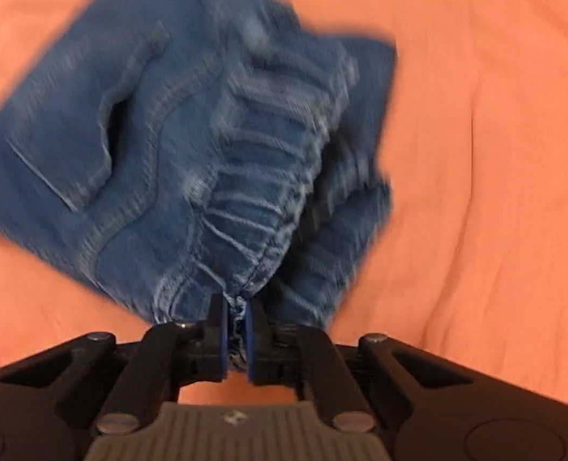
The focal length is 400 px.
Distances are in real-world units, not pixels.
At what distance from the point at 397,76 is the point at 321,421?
279 millimetres

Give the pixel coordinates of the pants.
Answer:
(189, 150)

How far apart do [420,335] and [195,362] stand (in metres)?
0.166

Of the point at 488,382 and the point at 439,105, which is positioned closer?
the point at 488,382

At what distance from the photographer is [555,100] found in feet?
0.849

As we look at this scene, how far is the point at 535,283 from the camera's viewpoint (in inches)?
8.54

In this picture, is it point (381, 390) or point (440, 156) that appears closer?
point (381, 390)

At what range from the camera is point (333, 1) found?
1.061ft

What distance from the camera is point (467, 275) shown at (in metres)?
0.224

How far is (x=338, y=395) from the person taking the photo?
0.069 metres

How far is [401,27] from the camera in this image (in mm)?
302

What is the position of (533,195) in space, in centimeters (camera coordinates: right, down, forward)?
(17.3, -2.2, 23.6)

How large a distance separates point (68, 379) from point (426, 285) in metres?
0.204

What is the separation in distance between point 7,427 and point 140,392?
0.085 feet

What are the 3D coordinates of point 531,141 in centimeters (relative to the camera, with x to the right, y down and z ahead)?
(18.5, -6.3, 25.0)

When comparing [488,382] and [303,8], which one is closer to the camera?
[488,382]

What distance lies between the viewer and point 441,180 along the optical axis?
24.8cm

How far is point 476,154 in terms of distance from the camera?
0.252 metres
